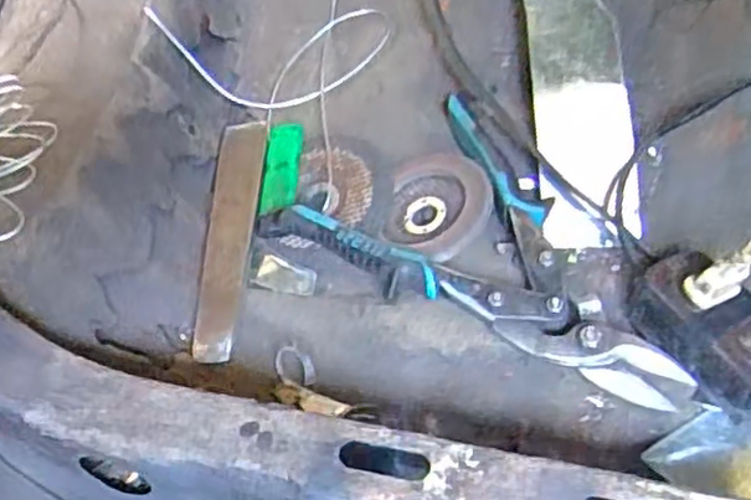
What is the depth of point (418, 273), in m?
0.442
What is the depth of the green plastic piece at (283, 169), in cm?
51.0
